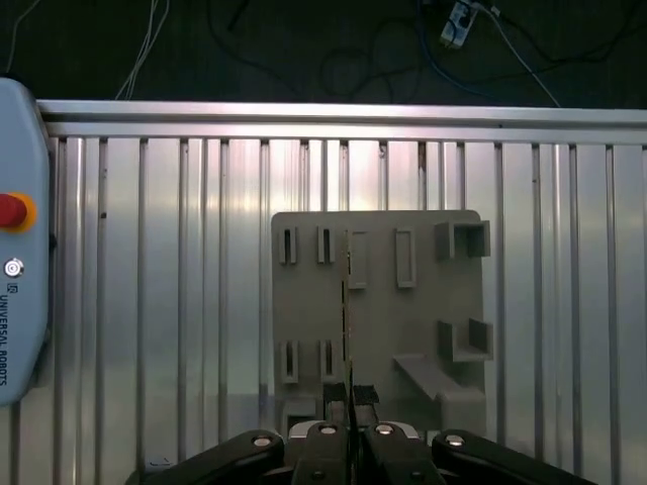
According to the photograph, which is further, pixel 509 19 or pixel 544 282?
pixel 509 19

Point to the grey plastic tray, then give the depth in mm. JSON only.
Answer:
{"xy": [414, 323], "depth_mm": 390}

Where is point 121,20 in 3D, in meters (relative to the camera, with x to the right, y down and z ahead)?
(-0.613, -0.699, 1.213)

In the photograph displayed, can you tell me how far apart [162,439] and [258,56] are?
113.4cm

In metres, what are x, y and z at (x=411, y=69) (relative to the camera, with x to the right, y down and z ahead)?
(0.279, -0.555, 1.232)

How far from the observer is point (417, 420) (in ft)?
1.277

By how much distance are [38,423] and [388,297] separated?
359 millimetres

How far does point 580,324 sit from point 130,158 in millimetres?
484

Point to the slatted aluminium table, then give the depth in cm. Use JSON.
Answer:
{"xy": [182, 303], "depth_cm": 39.3}

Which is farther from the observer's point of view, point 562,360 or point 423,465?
point 562,360

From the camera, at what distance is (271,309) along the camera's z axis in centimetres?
39.5

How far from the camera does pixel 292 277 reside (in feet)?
1.270

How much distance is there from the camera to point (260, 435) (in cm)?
10.7

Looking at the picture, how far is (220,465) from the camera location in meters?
0.093

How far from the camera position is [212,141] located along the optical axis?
39.7 cm

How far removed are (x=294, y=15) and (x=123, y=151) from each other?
1.040 metres

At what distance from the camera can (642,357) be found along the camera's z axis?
40.6 centimetres

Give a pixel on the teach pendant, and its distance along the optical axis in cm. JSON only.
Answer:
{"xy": [20, 303], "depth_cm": 35.2}

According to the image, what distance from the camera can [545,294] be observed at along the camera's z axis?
1.331 feet

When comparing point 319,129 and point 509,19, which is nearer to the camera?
point 319,129
